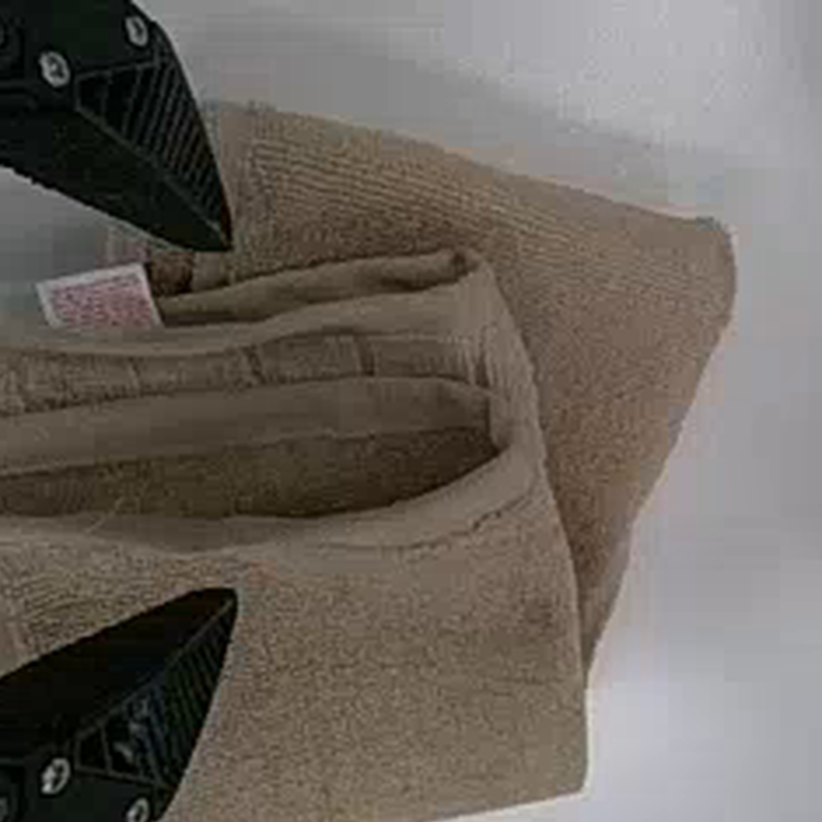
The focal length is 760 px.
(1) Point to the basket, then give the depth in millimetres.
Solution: I can't tell, because I don't see any basket.
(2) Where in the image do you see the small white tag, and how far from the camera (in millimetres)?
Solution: (99,299), 195 mm
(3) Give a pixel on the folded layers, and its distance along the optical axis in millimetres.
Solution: (351,435), 221 mm
